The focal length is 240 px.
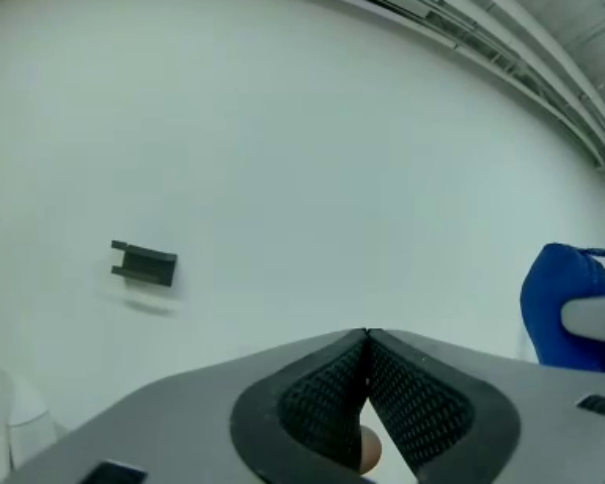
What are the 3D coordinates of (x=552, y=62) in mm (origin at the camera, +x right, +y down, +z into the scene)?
(1822, -1362, 841)

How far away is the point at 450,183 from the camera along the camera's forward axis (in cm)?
98.1

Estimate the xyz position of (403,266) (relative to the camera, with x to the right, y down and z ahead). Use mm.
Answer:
(394, 105, 889)

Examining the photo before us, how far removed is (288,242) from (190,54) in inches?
36.57

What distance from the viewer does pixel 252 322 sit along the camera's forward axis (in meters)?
0.784

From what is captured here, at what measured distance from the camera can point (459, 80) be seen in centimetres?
110.3

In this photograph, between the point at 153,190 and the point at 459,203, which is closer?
the point at 153,190

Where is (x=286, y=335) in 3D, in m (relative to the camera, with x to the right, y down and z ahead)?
(-0.059, 0.312, 0.794)

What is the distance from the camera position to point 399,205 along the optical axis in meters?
0.919

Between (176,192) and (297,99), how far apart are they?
0.594 m

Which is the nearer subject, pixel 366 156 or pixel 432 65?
pixel 366 156

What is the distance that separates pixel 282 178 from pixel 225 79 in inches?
19.83

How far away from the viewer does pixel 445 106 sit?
104.3cm

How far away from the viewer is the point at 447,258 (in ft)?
3.041

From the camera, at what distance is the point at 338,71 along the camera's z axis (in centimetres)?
95.3

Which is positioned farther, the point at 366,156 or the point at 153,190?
the point at 366,156

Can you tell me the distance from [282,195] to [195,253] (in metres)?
0.349

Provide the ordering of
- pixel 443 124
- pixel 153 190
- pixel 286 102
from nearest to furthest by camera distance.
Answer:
pixel 153 190
pixel 286 102
pixel 443 124

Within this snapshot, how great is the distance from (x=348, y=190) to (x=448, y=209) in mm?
511

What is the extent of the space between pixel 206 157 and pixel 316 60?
687 mm

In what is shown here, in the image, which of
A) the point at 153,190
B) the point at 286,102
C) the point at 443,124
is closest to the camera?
the point at 153,190

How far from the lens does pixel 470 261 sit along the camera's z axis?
3.106 feet

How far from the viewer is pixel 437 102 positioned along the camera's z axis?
3.401 feet
